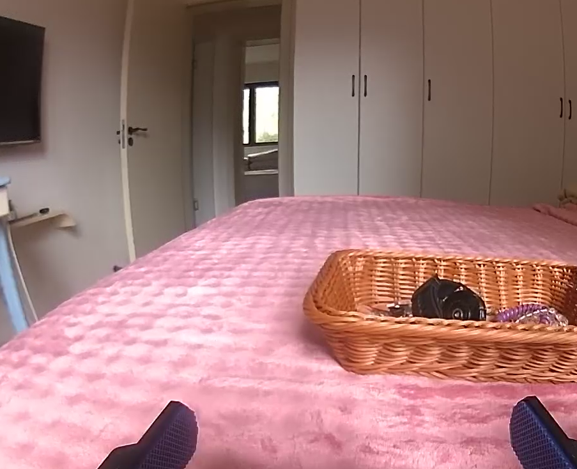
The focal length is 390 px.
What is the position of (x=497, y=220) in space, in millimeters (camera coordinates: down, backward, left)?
(-57, -1035, -603)

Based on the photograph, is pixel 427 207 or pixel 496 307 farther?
pixel 427 207

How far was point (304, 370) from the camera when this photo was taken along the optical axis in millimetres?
298

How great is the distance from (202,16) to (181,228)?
5.922 ft

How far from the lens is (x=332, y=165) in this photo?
7.086 ft

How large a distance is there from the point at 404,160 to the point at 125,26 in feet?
6.068

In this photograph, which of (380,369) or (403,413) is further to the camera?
(380,369)

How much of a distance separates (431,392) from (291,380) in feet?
0.351

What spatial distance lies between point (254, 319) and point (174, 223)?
260.0cm

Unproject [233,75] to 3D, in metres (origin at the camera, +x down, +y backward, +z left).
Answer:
(-1.686, -3.904, 0.621)

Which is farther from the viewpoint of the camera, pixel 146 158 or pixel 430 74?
pixel 146 158

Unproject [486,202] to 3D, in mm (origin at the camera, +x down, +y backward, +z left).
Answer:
(-215, -2055, -1121)

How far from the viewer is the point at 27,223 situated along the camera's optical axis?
4.727ft

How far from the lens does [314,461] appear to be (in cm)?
19.7

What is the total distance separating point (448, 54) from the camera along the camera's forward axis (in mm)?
1933

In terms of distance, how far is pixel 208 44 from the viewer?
375.1cm

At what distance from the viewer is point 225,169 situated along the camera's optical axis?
4.055 m

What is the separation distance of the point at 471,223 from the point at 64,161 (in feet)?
5.994

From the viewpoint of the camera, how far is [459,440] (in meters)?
0.201

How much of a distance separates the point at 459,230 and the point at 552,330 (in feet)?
2.176

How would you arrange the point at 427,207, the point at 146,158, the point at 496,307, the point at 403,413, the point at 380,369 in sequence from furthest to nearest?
the point at 146,158
the point at 427,207
the point at 496,307
the point at 380,369
the point at 403,413

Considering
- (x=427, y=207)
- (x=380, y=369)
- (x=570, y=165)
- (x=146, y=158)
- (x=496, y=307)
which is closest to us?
(x=380, y=369)

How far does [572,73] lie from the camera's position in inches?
70.61
